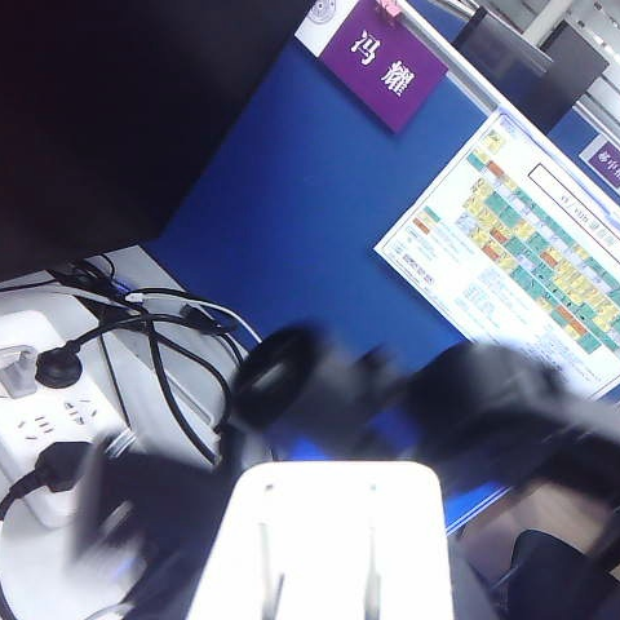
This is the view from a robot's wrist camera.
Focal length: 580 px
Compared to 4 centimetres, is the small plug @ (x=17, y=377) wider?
no
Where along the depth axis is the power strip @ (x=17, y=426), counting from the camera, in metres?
0.455 metres
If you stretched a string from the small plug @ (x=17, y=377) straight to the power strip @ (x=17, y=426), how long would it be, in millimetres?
38 millimetres
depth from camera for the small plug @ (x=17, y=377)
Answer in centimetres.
46.4 centimetres
